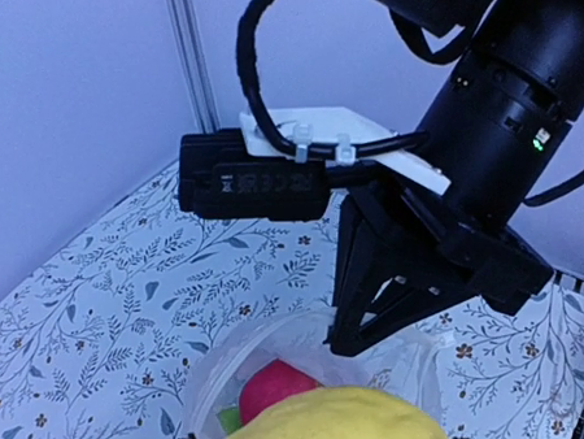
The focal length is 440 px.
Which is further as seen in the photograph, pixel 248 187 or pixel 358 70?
pixel 358 70

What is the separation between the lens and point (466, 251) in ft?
0.456

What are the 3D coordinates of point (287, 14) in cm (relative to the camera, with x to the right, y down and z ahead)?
(-0.9, -28.6, 57.7)

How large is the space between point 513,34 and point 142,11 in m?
0.632

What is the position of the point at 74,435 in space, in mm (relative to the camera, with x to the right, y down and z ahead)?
(-237, 227, 399)

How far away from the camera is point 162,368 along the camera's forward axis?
456 millimetres

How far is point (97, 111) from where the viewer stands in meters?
0.628

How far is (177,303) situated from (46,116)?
0.330m

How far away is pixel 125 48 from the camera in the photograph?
2.058 ft

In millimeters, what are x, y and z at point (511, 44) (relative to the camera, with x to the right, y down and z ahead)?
(81, -67, 143)

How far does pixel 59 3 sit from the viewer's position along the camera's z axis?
50.8 cm

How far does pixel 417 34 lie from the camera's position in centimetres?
17.6

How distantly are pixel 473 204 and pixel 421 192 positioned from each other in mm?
22

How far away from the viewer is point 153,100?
0.708 meters

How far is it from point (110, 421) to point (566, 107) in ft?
1.560

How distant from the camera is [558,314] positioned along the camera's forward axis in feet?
1.423

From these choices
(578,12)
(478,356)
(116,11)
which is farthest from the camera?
(116,11)

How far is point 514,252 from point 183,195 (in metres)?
0.117

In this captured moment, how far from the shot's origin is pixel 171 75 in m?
0.722

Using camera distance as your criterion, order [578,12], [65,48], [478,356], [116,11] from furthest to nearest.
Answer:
[116,11] > [65,48] > [478,356] > [578,12]

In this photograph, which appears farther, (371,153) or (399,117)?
(399,117)

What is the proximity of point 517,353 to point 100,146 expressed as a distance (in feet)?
2.120

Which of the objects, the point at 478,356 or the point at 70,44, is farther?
the point at 70,44
